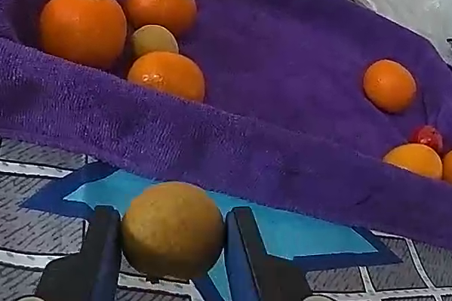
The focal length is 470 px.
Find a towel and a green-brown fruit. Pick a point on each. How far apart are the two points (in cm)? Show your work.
Towel: at (255, 62), depth ≈ 28.8 cm
Green-brown fruit: at (172, 231), depth ≈ 10.9 cm
Offset across the image ≈ 7.7 cm
Depth offset = 28.8 - 10.9 = 17.9 cm
Straight-line distance = √(offset across the image² + depth offset²) = √(7.7² + 17.9²) = 19.5 cm
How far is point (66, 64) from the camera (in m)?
0.168
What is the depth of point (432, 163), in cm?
22.6
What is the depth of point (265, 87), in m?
0.272
